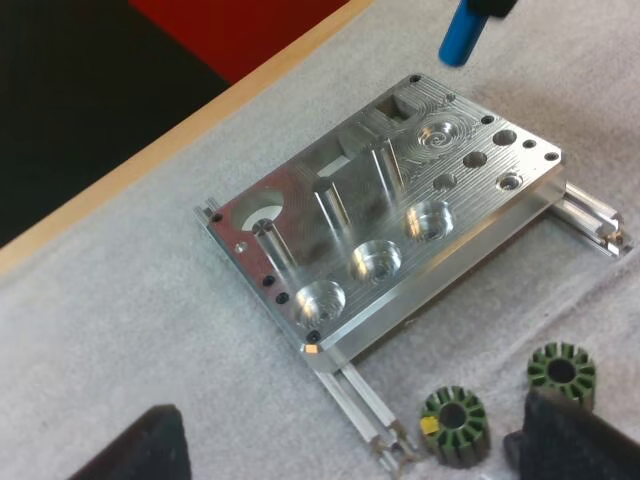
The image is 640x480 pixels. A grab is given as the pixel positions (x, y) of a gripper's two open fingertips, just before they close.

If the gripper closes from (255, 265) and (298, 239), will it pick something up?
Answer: Yes

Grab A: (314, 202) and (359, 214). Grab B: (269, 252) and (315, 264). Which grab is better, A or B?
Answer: A

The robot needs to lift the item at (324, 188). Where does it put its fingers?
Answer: [[311, 222], [356, 201]]

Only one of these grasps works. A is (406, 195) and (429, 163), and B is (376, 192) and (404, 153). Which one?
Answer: B

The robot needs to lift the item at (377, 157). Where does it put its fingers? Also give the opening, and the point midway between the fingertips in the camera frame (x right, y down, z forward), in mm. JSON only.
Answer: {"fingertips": [[363, 180], [412, 163]], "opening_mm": 40, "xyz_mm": [44, -62, 476]}

